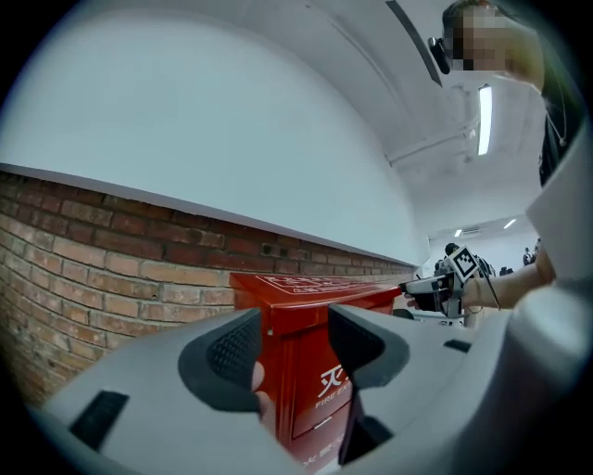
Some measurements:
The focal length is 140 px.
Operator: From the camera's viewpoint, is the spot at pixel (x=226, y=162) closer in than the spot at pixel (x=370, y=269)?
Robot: Yes.
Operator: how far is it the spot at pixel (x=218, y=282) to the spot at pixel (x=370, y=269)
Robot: 104 centimetres.
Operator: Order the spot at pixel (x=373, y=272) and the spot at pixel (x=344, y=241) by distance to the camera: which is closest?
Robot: The spot at pixel (x=344, y=241).
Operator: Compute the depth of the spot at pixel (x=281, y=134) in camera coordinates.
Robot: 46 centimetres.
